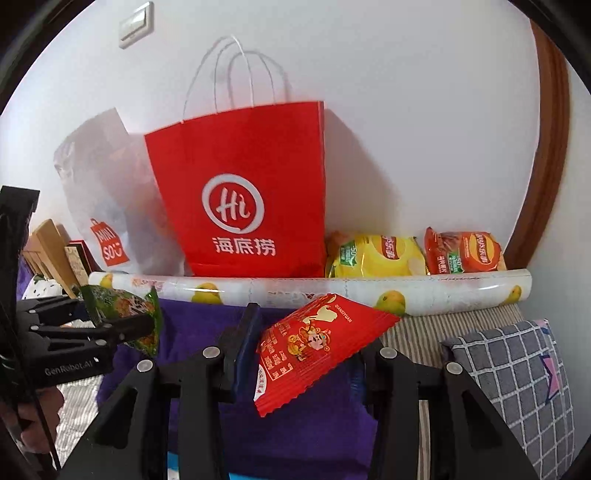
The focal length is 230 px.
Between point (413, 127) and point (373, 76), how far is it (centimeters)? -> 10 centimeters
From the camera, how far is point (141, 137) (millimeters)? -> 281 millimeters
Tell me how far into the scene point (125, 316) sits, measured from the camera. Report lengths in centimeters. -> 14 centimeters
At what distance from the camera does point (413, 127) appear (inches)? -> 11 inches
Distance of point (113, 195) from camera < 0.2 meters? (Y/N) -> N
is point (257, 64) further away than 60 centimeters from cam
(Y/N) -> N
